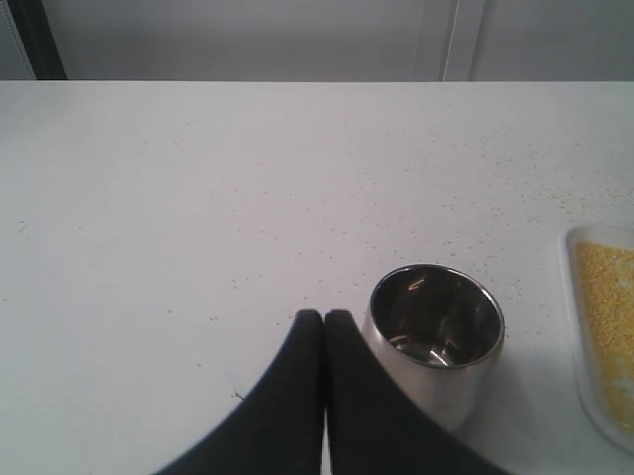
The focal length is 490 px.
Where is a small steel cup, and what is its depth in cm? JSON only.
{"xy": [432, 329], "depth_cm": 29.1}
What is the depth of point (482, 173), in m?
0.48
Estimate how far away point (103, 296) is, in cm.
34.4
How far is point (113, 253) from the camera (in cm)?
37.9
